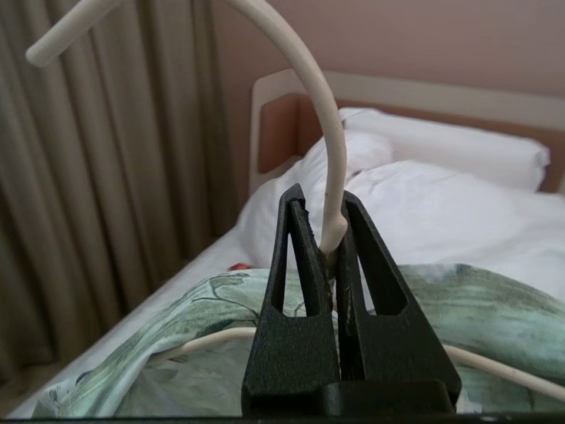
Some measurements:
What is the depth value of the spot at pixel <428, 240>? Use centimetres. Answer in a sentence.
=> The camera is separated from the spot at pixel <428, 240> by 92 cm.
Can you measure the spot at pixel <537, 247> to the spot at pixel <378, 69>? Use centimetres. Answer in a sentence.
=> Taking depth into account, the spot at pixel <537, 247> and the spot at pixel <378, 69> are 100 cm apart.
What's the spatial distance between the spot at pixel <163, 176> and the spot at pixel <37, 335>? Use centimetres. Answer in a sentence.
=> Going straight from the spot at pixel <163, 176> to the spot at pixel <37, 335> covers 91 cm.
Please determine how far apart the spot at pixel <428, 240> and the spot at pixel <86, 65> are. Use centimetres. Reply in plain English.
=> Straight-line distance, the spot at pixel <428, 240> to the spot at pixel <86, 65>: 140 cm.
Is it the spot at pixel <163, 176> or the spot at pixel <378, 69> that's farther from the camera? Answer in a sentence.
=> In terms of distance to the camera, between the spot at pixel <163, 176> and the spot at pixel <378, 69> the larger belongs to the spot at pixel <163, 176>.
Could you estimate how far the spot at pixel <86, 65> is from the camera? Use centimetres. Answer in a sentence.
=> In camera coordinates, the spot at pixel <86, 65> has a depth of 147 cm.
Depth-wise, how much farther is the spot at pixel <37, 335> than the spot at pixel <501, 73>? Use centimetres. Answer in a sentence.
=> The distance from the camera to the spot at pixel <37, 335> exceeds that to the spot at pixel <501, 73> by 28 cm.
